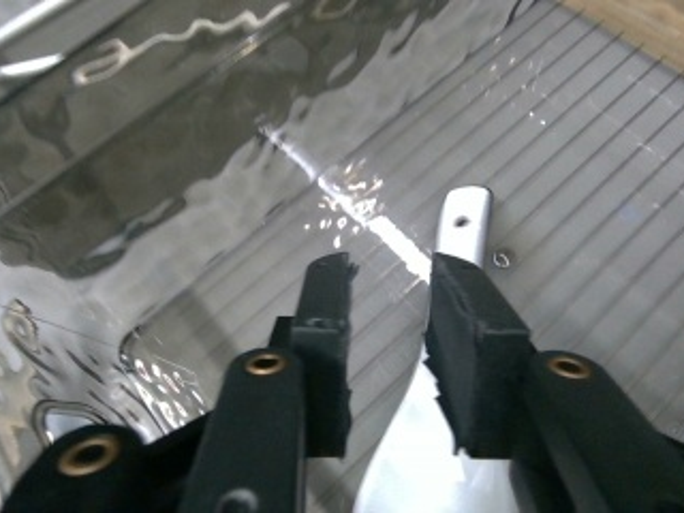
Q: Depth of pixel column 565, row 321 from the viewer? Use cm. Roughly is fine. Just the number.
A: 16
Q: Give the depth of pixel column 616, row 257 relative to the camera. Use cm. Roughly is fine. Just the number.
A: 16
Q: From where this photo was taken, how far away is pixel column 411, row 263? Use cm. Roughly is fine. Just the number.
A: 17
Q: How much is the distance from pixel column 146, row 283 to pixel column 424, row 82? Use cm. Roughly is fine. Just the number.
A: 14
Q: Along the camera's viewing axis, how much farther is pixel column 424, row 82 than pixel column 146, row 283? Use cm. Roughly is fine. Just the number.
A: 3
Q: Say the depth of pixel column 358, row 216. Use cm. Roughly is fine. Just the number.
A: 18
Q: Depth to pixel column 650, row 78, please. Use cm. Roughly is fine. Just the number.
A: 19
